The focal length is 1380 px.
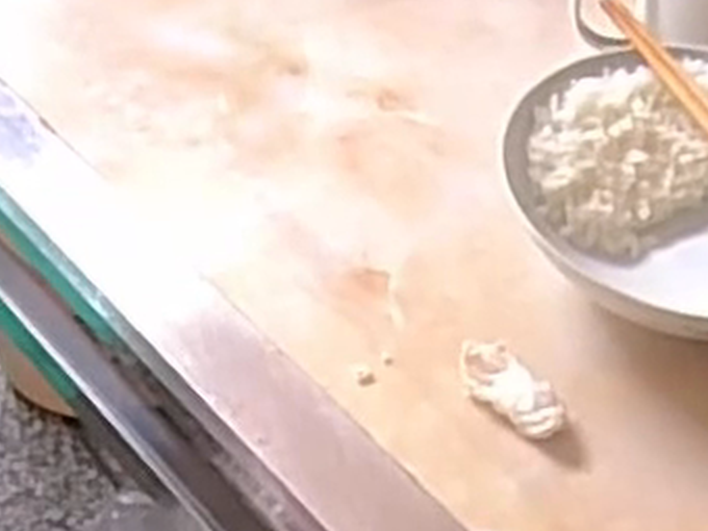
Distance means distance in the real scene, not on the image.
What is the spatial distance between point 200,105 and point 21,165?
0.089 m

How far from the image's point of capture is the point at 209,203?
608 mm

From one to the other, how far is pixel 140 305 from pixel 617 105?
0.214m

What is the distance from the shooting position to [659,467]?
1.688 ft

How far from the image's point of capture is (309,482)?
19.98 inches

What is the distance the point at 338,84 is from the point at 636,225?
0.168m

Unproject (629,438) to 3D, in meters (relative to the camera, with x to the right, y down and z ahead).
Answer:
(0.103, 0.064, 0.523)

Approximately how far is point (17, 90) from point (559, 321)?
0.283 m

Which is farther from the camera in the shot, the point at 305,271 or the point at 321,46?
the point at 321,46

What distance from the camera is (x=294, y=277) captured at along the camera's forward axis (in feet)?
1.898

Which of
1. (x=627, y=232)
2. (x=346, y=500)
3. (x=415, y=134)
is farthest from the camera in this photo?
(x=415, y=134)

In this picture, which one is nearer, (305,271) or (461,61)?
(305,271)

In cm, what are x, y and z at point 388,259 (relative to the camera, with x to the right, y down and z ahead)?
(1.5, -0.3, 58.4)

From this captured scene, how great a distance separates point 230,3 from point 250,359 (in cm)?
23.6

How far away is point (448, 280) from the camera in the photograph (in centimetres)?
57.6

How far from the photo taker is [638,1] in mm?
634

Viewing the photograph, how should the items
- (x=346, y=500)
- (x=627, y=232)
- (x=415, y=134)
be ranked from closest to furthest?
(x=346, y=500), (x=627, y=232), (x=415, y=134)

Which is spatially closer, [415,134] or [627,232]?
[627,232]

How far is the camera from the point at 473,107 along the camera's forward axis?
64.7cm

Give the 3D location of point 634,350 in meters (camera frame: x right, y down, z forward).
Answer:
(0.111, 0.033, 0.552)

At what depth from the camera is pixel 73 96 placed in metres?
0.653

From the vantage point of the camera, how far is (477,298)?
0.569m

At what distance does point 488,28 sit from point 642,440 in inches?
10.01
